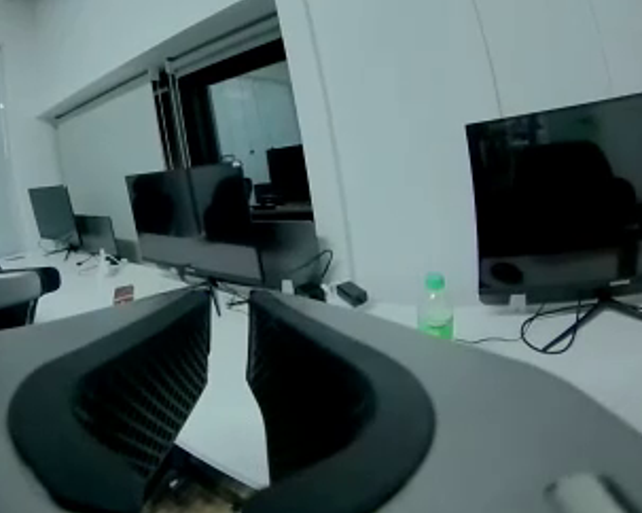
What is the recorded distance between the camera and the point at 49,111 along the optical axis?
1569mm

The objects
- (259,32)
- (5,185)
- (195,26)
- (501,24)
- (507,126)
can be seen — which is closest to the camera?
(507,126)

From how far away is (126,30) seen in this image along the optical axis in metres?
1.060

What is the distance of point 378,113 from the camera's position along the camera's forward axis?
866 millimetres

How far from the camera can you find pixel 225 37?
107.9cm

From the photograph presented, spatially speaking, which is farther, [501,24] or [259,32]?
[259,32]

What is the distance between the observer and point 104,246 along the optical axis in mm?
1541

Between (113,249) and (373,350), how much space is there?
179.7 cm

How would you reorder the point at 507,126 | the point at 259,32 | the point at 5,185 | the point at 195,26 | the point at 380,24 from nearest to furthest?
the point at 507,126
the point at 380,24
the point at 195,26
the point at 259,32
the point at 5,185

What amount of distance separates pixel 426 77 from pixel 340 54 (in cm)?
26.0

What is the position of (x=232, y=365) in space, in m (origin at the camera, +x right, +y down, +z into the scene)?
(-0.199, 0.267, 0.774)

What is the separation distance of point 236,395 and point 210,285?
586 millimetres

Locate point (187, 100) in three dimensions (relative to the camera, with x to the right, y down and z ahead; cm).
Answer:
(-62.9, -73.3, 132.1)

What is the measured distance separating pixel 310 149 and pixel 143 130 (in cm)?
106.1

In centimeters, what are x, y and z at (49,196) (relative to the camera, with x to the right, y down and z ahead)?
(-159.9, -25.4, 147.1)

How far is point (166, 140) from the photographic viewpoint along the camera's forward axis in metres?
1.393

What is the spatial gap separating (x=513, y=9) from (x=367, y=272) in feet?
2.766

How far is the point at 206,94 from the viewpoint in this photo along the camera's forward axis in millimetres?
1303

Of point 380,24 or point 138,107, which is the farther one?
point 138,107

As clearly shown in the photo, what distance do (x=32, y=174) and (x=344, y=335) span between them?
2718 mm

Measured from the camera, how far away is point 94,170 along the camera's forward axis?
5.584 ft

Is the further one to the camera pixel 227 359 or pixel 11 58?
pixel 11 58

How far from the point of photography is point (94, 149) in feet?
5.384
